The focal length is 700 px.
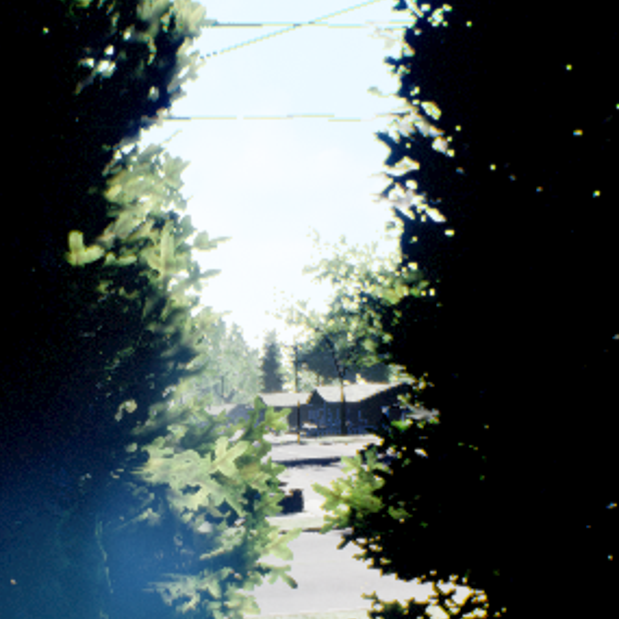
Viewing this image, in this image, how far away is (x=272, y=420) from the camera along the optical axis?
6797mm

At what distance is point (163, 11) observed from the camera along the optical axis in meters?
7.03

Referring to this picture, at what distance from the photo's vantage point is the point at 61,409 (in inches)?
250

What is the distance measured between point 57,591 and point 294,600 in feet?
29.4

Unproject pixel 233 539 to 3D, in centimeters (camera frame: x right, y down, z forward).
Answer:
(-73, 225, 645)

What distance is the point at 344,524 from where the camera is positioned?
27.4ft

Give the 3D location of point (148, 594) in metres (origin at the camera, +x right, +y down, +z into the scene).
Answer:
(-1.60, 2.86, 6.43)

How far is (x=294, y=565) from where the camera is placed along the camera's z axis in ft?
54.0

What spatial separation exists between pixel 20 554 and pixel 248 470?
94.4 inches

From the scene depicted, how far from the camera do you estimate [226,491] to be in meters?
5.80

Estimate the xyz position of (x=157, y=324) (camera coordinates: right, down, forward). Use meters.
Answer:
(-1.46, 0.17, 6.57)

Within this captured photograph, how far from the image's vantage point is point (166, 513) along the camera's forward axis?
6.39 meters

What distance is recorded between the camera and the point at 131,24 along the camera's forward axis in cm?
702

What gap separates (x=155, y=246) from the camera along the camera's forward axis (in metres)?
7.09
